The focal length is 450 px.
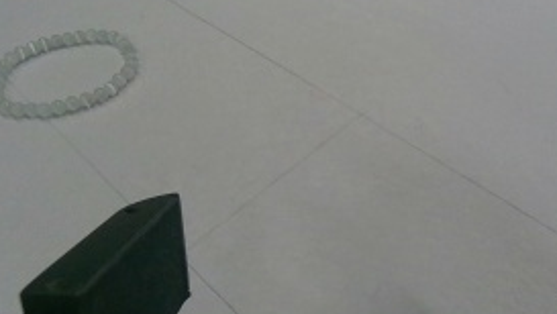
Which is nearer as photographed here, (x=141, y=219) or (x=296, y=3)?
(x=141, y=219)

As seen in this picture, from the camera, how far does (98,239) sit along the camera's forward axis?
76mm

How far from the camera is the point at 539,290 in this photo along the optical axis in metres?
0.129

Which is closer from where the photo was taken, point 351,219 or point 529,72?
point 351,219

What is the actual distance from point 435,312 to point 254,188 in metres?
0.078

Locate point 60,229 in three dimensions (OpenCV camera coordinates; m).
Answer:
(-0.076, 0.026, 0.164)

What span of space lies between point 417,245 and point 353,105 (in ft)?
0.239

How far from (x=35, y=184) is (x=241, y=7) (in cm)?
13.8

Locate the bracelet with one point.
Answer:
(129, 60)

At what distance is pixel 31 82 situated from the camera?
8.76 inches

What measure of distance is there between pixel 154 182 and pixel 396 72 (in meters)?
0.117

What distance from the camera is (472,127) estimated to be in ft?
0.583

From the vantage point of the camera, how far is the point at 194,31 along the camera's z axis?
24.0cm

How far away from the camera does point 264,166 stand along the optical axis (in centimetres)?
17.4

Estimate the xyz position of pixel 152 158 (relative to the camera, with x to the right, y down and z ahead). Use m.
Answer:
(-0.049, 0.001, 0.183)

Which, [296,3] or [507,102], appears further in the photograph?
[296,3]

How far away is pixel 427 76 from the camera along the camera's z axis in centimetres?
20.1

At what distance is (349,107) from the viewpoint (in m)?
0.192
